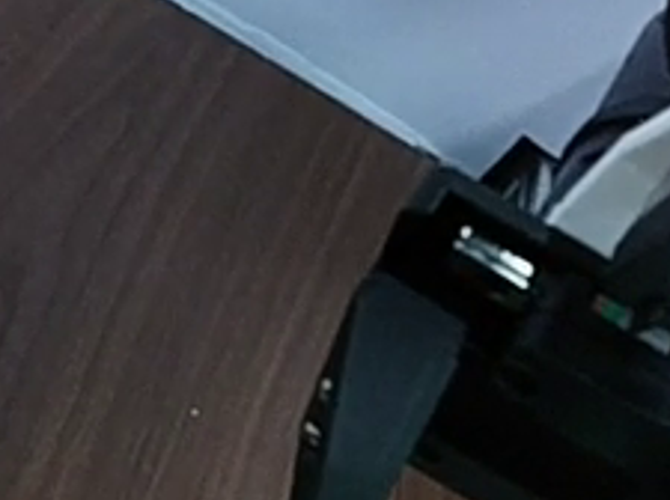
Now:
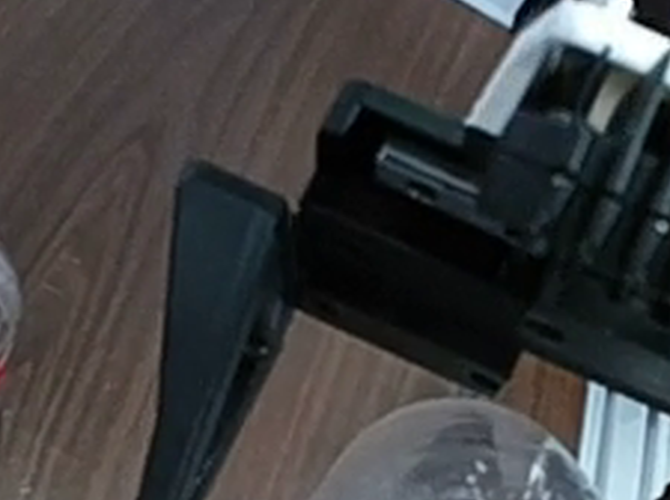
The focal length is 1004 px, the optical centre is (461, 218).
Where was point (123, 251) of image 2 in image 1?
out of view
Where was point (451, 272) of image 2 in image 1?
moved
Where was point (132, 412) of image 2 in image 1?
out of view
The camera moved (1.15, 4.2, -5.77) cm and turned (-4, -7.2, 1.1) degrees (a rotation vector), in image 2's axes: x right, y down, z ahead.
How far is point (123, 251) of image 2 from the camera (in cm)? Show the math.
In image 1: out of view, so can't triangulate
Depth by eye ≈ 46.4 cm
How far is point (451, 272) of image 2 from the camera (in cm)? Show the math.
In image 1: it moved, so can't triangulate
Depth by eye ≈ 19.3 cm
